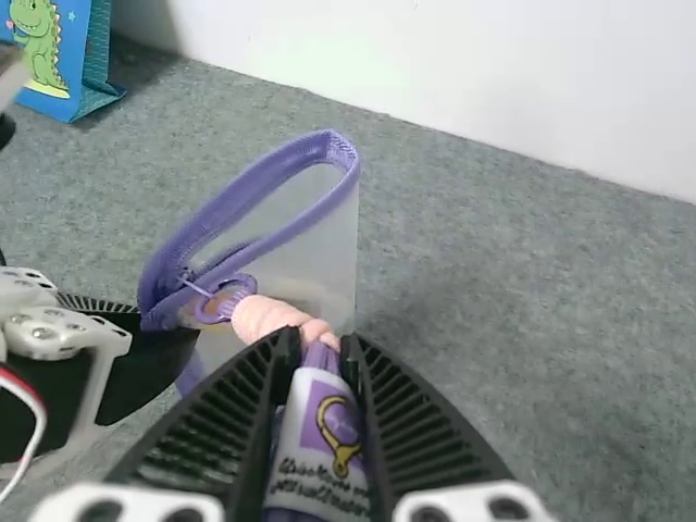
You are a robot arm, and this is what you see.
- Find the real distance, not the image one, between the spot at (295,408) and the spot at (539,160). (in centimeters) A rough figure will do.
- Around 47 cm.
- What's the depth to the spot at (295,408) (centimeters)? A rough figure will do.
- It's roughly 11 cm from the lens.
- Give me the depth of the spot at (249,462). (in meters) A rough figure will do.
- Looks like 0.08 m.
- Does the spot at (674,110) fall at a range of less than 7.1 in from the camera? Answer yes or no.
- No.
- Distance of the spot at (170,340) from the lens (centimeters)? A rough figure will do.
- Close to 21 cm.
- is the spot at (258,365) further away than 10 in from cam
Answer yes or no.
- No.
